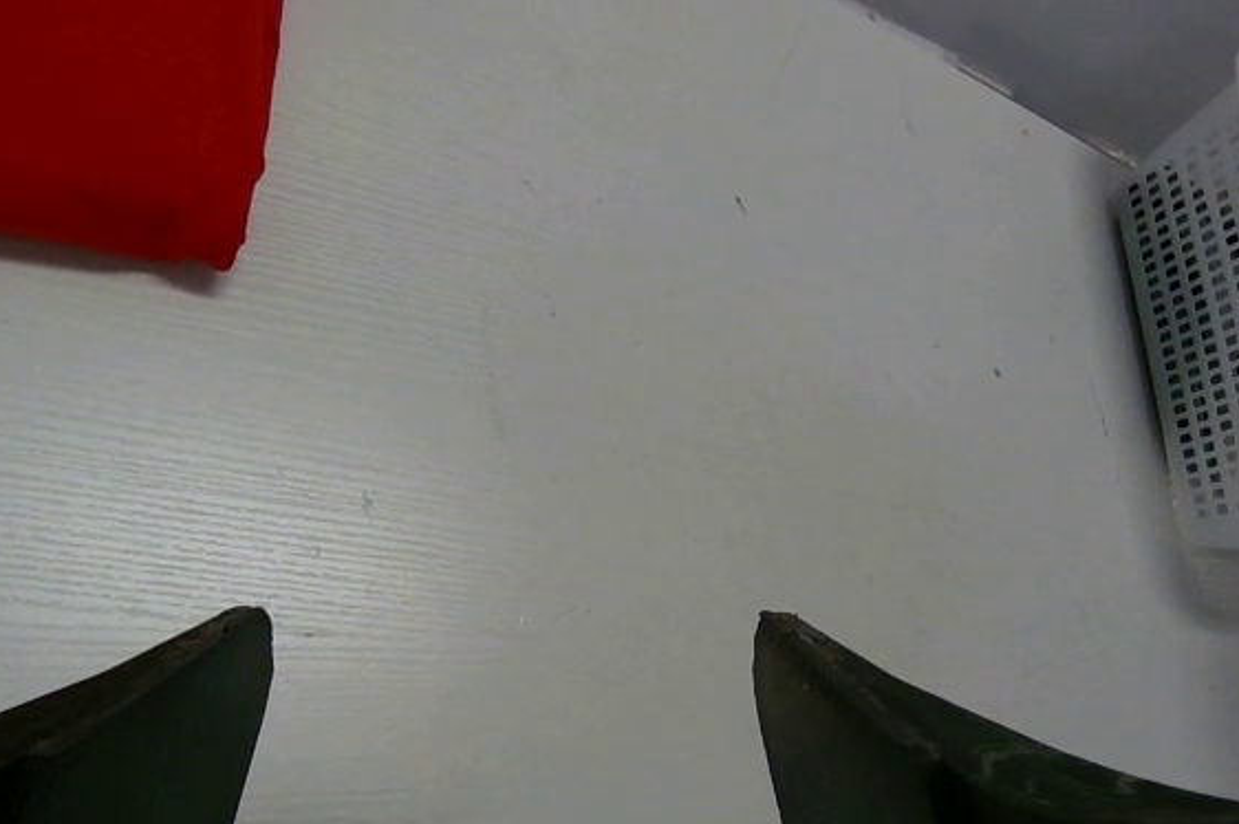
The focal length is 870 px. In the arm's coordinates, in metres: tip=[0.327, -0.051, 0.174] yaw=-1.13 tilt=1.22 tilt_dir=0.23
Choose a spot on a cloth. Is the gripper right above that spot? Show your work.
Cloth: at (98, 122)
Going straight down, the gripper lands at: (280, 700)
Gap right in the image ≈ -0.080 m
Gap up in the image ≈ 0.171 m
Image right, in the arm's axes = (cos(yaw), sin(yaw)) = (cos(-1.13), sin(-1.13)) = (0.427, -0.904)
Image up, in the arm's axes = (-sin(yaw), cos(yaw)) = (0.904, 0.427)
Move = gap right × image right + gap up × image up = -0.080 × (0.427, -0.904) + 0.171 × (0.904, 0.427) = (0.120, 0.145) m
Goal = tip + move = (0.327, -0.051) + (0.120, 0.145) = (0.447, 0.094) m
Distance to move = √(0.120² + 0.145²) = 0.188 m
Lined up (within 0.02 m)? 0.188 ≥ 0.02, so no
